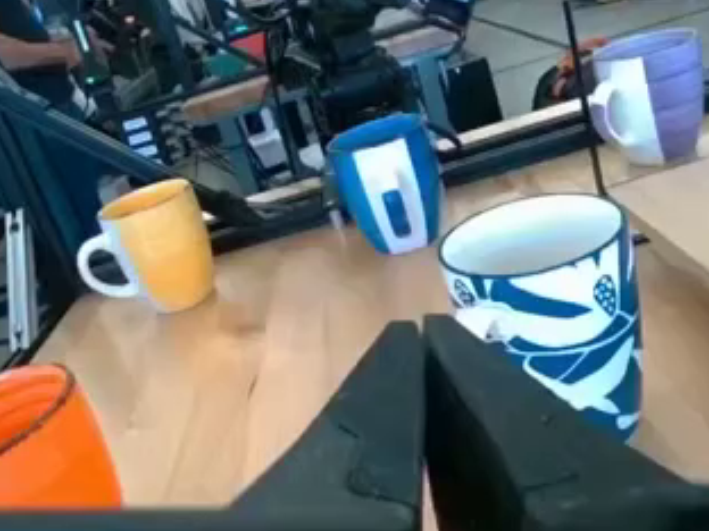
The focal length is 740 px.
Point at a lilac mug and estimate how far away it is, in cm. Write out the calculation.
Position in the image: (648, 91)
Edge pixels: (589, 97), (703, 97)
Span in pixels = 703 - 589 = 114 px
Actual span ~ 9.2 cm
Depth = focal length * actual span / span in pixels = 740 * 9.2 / 114 = 59.7 cm
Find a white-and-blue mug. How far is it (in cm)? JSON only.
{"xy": [562, 314], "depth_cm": 30.1}
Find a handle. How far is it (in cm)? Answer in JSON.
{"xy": [119, 291], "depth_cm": 67.2}
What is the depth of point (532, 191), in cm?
67.0
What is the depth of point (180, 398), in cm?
51.1
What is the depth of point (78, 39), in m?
2.86
